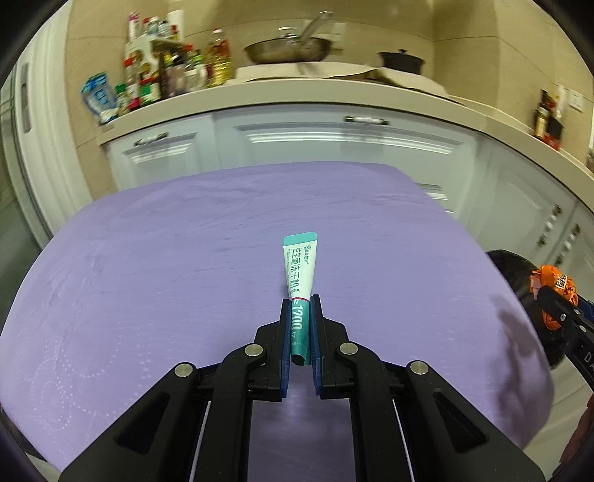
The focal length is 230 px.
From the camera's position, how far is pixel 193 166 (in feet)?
1.869

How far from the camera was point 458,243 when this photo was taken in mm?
242

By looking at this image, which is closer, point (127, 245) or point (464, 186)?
point (127, 245)

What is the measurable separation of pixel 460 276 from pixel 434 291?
4.8 centimetres

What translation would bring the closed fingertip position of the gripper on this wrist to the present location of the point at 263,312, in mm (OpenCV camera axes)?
(-30, 17, 49)

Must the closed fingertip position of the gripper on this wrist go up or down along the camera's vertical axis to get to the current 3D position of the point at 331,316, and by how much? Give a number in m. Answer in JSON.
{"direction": "down", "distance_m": 0.020}

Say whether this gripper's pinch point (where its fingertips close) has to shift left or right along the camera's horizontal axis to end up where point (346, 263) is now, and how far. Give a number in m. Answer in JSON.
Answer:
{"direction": "right", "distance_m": 0.046}

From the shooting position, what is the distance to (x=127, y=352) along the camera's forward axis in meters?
0.138

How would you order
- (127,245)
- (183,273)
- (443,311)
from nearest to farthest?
(443,311) → (183,273) → (127,245)

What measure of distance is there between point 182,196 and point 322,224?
0.801 feet

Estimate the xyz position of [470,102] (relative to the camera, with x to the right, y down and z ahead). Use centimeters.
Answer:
(68.8, -59.4, 58.3)

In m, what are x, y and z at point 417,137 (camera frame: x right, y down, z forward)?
(0.332, -0.317, 0.530)

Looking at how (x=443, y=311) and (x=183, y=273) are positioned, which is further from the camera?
(x=183, y=273)

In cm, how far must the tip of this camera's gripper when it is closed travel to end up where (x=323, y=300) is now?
6.1

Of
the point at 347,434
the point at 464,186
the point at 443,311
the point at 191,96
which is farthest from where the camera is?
the point at 464,186

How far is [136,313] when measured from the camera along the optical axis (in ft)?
0.556

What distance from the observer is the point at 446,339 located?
0.151 m

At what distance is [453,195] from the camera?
0.654 metres

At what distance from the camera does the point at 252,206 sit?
30.6 cm

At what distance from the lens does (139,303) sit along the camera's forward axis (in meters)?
0.179

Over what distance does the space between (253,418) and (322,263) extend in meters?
0.152

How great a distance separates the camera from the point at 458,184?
0.623 metres

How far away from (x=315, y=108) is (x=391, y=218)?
38.3 centimetres

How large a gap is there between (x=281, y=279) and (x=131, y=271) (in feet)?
0.587

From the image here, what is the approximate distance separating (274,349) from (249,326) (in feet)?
0.321

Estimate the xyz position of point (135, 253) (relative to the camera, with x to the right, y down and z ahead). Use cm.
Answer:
(-20.9, 0.6, 23.3)

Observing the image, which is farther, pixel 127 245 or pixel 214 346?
pixel 127 245
